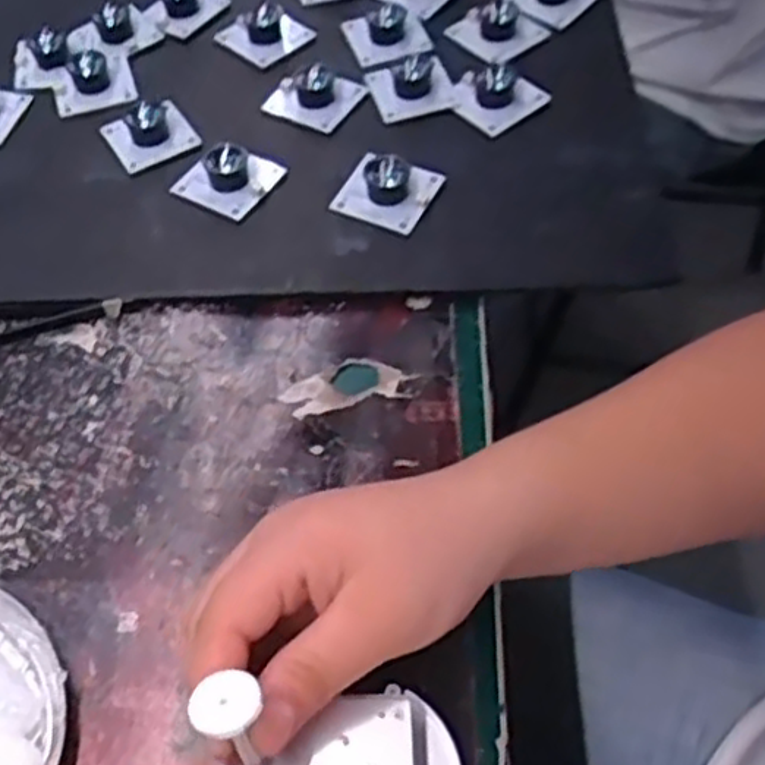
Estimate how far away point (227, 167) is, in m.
0.45
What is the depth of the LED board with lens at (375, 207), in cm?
45.4
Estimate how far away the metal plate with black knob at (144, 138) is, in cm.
48.7
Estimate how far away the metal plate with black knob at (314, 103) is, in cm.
49.9
